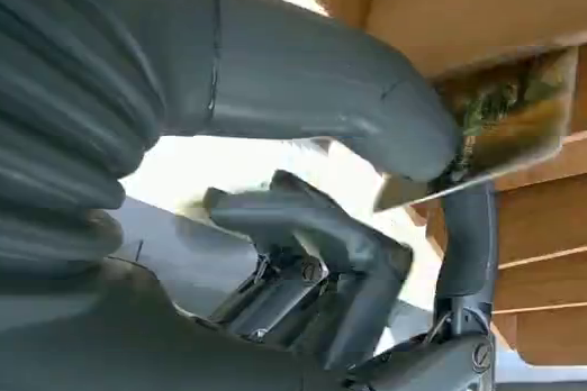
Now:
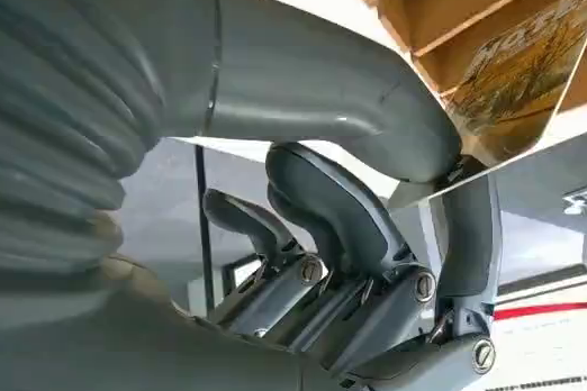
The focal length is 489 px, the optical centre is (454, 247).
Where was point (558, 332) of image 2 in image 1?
out of view
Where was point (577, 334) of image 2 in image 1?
out of view
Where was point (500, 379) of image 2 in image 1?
out of view
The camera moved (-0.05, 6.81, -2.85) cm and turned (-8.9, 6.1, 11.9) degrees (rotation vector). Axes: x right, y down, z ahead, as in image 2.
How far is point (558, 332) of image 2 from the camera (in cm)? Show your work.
Same point in image 1: out of view, so can't triangulate
Estimated depth ≈ 804.9 cm
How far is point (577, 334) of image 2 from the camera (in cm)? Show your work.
Same point in image 1: out of view, so can't triangulate
Estimated depth ≈ 793.5 cm
